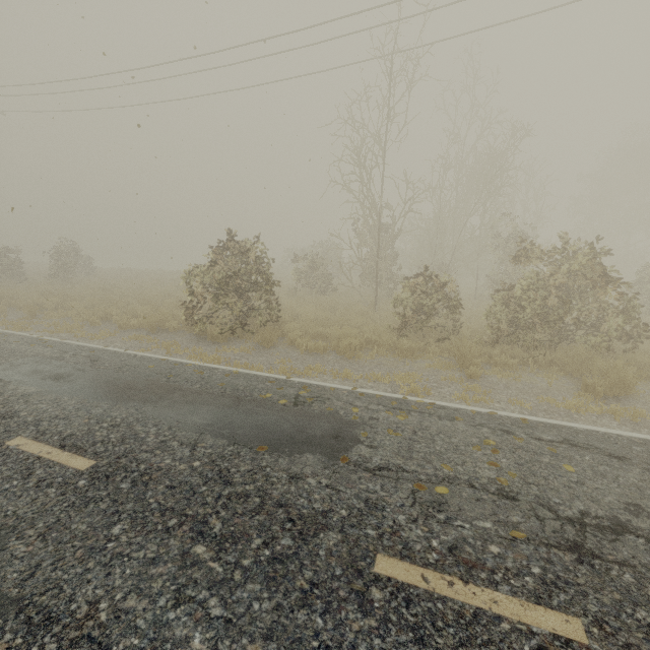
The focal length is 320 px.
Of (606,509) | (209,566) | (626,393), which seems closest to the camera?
(209,566)

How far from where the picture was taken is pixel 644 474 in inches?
159

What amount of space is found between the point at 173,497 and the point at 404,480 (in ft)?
8.46

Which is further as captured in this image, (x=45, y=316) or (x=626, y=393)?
(x=45, y=316)

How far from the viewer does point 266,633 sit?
228 cm

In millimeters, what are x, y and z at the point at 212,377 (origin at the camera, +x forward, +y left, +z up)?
(6855, 2367, -1103)

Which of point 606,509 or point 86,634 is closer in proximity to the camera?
point 86,634

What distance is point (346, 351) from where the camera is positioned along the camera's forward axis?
9.05m

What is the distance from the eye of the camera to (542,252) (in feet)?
30.7

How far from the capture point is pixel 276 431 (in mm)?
4793

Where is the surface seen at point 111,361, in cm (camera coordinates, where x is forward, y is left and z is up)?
(766, 504, -85)

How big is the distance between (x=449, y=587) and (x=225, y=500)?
7.31ft

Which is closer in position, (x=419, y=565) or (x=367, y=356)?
(x=419, y=565)

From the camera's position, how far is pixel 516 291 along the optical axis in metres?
8.84

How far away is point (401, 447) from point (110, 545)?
11.1 ft

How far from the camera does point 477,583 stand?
2637 millimetres

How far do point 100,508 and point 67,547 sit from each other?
0.44 m

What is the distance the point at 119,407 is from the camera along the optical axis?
5367 mm

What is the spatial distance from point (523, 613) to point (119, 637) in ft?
9.53

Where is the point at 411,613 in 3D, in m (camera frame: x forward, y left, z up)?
(2.41, -0.64, -2.14)

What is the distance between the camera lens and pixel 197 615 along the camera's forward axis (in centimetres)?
238

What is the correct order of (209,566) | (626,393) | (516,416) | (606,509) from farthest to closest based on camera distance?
1. (626,393)
2. (516,416)
3. (606,509)
4. (209,566)

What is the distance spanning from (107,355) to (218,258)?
4.17 meters
